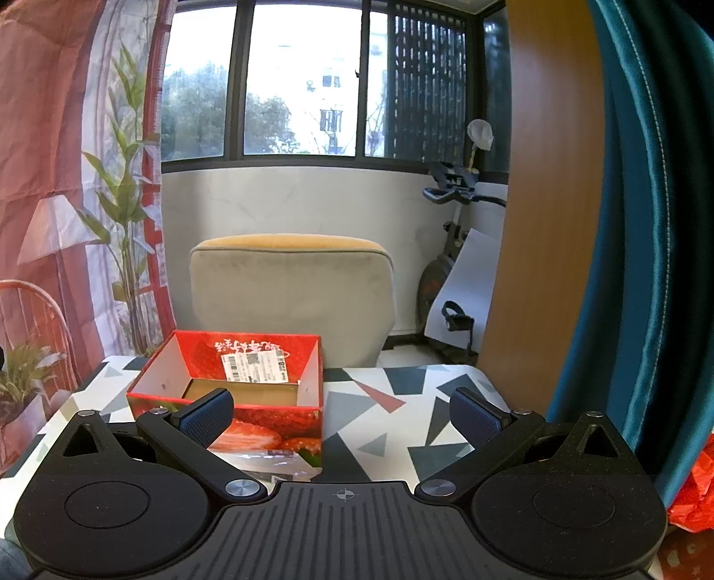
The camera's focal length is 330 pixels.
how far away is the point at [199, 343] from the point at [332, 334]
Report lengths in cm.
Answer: 29.0 cm
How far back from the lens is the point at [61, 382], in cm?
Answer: 55.2 cm
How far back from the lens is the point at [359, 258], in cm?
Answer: 62.5 cm
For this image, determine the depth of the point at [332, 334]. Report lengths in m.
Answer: 0.741 m
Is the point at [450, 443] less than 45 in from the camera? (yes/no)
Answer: yes
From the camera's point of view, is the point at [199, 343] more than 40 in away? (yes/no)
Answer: no
